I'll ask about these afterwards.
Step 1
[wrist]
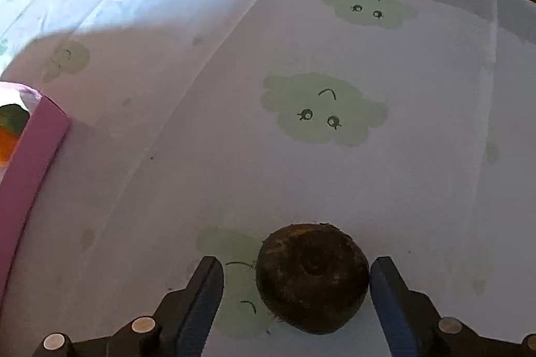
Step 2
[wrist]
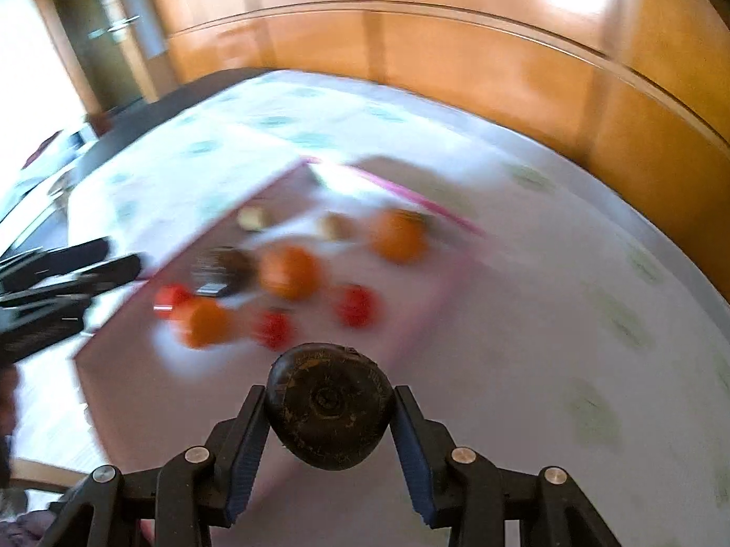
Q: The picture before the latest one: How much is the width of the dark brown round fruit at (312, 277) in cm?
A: 4.6 cm.
